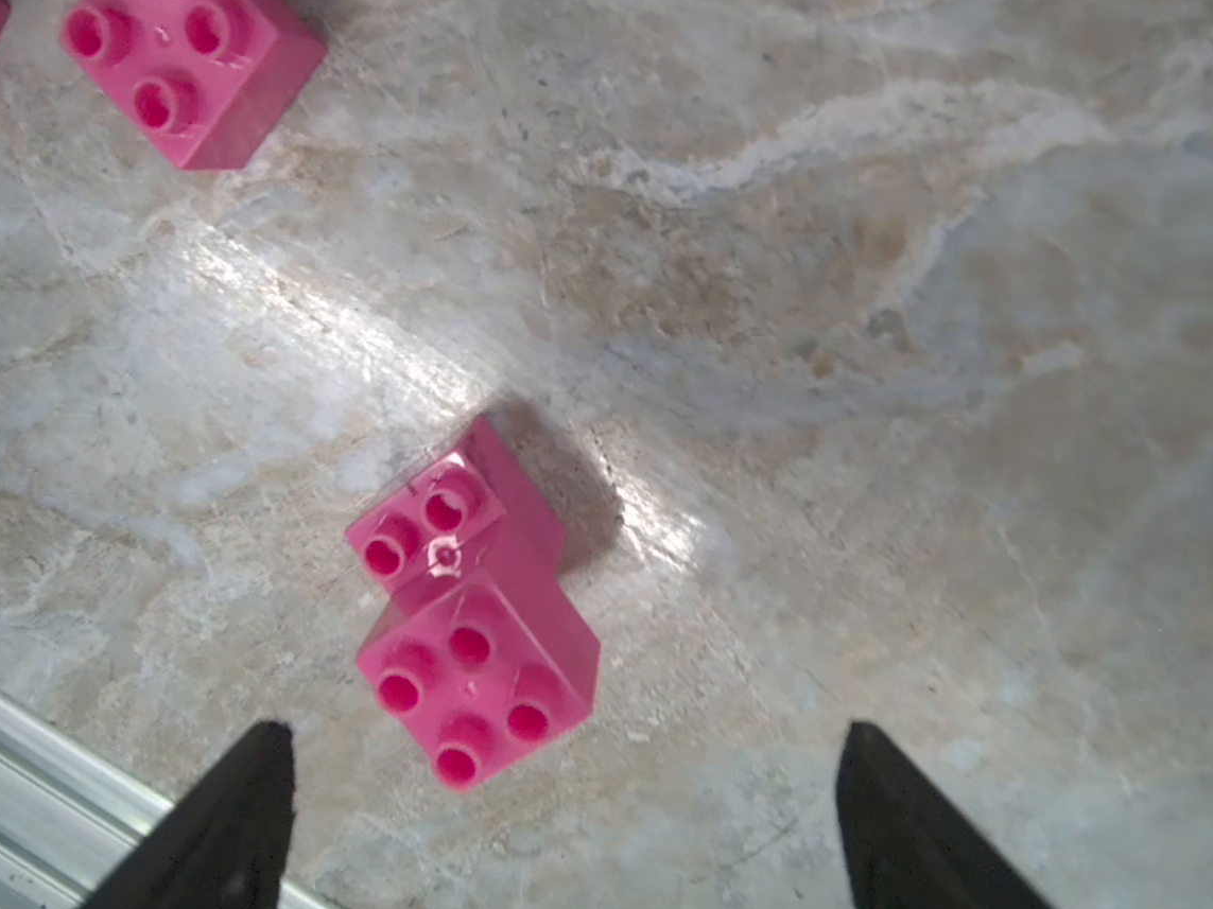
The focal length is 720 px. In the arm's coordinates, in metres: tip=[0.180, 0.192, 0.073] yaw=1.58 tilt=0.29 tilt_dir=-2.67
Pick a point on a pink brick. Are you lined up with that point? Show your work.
Pink brick: pixel (477, 677)
Where the gripper would land: (622, 538)
Offset right in the image ≈ -0.023 m
Offset up in the image ≈ -0.008 m
Image right, in the arm's axes = (cos(yaw), sin(yaw)) = (cos(1.58), sin(1.58)) = (-0.009, 1.000)
Image up, in the arm's axes = (-sin(yaw), cos(yaw)) = (-1.000, -0.009)
Move = offset right × image right + offset up × image up = -0.023 × (-0.009, 1.000) + (-0.008) × (-1.000, -0.009) = (0.008, -0.023) m
New position = tip + move = (0.180, 0.192) + (0.008, -0.023) = (0.188, 0.169) m
Length of the move = √(0.008² + (-0.023)²) = 0.024 m
Lined up (within 0.02 m)? 0.024 ≥ 0.02, so no
